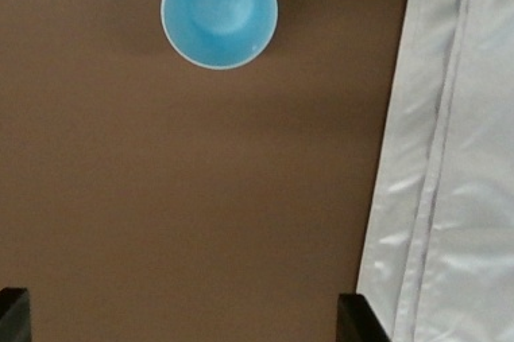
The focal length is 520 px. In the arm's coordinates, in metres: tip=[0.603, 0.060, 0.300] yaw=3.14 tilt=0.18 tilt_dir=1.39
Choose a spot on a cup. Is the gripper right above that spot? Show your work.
Cup: at (219, 10)
Spot straight below the gripper: (215, 103)
Offset right in the picture ≈ 0.005 m
Offset up in the picture ≈ 0.078 m
Picture right, in the arm's axes = (cos(yaw), sin(yaw)) = (cos(3.14), sin(3.14)) = (-1.000, 0.002)
Picture up, in the arm's axes = (-sin(yaw), cos(yaw)) = (-0.002, -1.000)
Move = offset right · picture right + offset up · picture up = 0.005 · (-1.000, 0.002) + 0.078 · (-0.002, -1.000) = (-0.005, -0.078) m
Target = tip + move = (0.603, 0.060) + (-0.005, -0.078) = (0.598, -0.018) m
Distance to move = √((-0.005)² + (-0.078)²) = 0.078 m
Lined up (within 0.02 m)? 0.078 ≥ 0.02, so no
